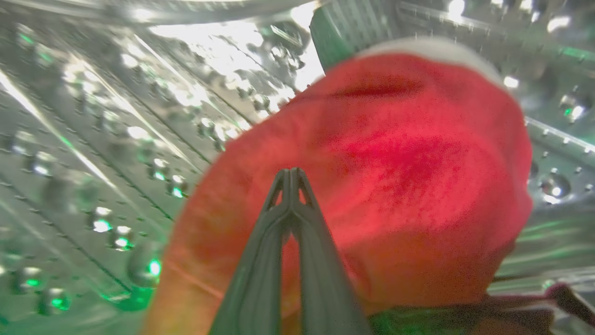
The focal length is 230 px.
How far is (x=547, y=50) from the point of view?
0.603ft

